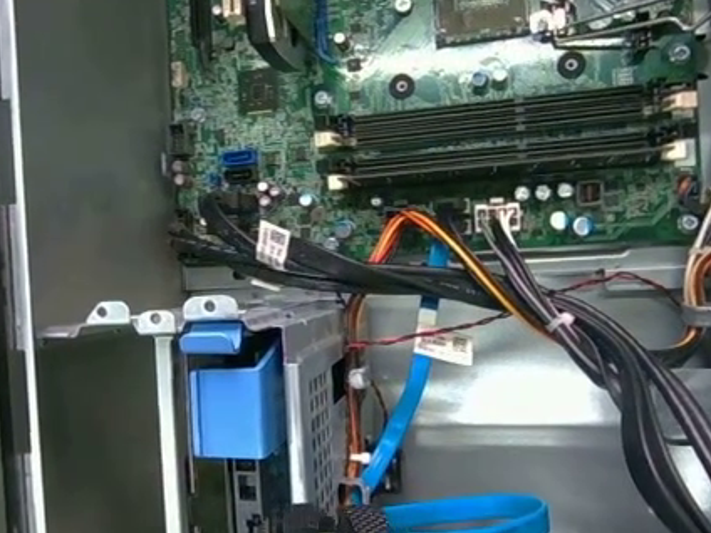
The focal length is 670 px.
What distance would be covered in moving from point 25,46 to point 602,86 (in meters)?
0.236

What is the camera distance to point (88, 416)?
247 millimetres

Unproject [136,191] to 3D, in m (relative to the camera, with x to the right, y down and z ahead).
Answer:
(-0.099, -0.034, 0.293)

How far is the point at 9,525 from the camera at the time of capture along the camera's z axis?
0.617 ft

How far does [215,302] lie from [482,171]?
14.9cm

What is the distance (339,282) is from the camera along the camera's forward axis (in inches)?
10.48

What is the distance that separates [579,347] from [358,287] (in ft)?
0.278

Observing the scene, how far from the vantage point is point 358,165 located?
1.040ft

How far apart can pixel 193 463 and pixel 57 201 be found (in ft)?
0.325

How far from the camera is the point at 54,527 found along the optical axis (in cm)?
21.0

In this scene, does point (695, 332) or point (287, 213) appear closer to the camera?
point (695, 332)

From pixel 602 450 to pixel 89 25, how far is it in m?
0.293

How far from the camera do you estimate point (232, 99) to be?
338mm

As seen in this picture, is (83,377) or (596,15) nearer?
(83,377)

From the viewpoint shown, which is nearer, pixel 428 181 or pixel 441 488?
pixel 428 181

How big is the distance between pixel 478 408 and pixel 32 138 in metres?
0.236

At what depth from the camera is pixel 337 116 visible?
312 millimetres

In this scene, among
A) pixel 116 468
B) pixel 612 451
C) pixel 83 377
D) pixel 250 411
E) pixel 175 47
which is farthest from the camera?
pixel 175 47

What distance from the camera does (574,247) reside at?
1.025 feet

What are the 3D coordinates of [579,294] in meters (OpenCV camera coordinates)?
(0.102, 0.013, 0.317)

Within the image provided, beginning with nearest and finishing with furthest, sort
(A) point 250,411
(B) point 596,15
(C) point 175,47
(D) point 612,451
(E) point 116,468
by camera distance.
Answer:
(A) point 250,411 → (E) point 116,468 → (B) point 596,15 → (D) point 612,451 → (C) point 175,47

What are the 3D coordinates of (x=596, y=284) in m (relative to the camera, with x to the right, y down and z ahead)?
(0.107, 0.008, 0.311)

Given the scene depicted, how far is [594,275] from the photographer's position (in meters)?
0.313
